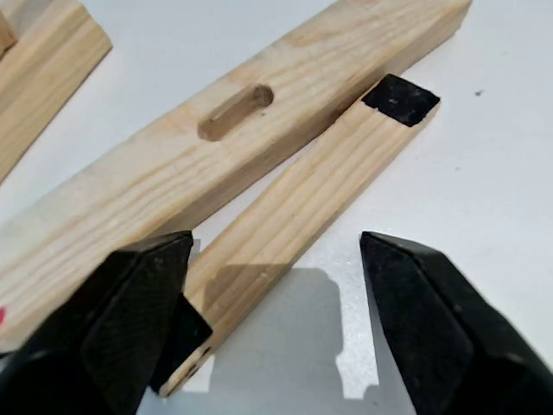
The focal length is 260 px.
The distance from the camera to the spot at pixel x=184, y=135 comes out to 9.3 cm.
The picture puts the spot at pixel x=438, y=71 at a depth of 11.3 cm.
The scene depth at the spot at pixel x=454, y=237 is 8.9 cm.
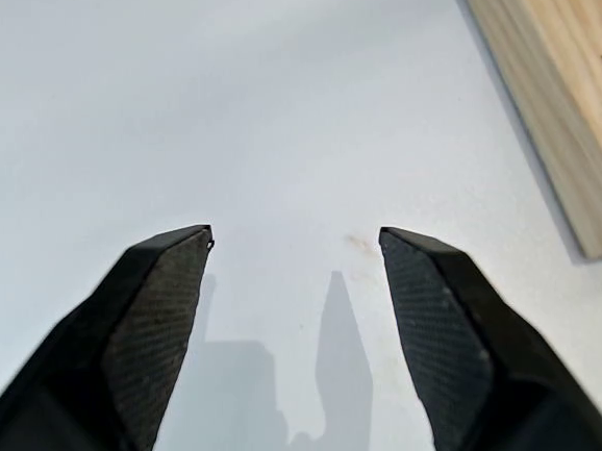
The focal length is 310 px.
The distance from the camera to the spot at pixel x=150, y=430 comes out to 6.5 cm.
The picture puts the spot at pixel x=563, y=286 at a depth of 11.7 cm.
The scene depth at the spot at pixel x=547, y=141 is 12.4 cm.
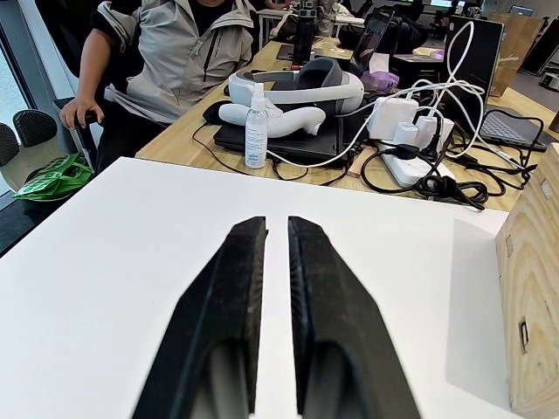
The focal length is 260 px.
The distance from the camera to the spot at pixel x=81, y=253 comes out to 29.9 cm.
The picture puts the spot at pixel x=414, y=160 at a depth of 48.4 cm.
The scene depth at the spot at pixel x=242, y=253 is 7.1 cm.
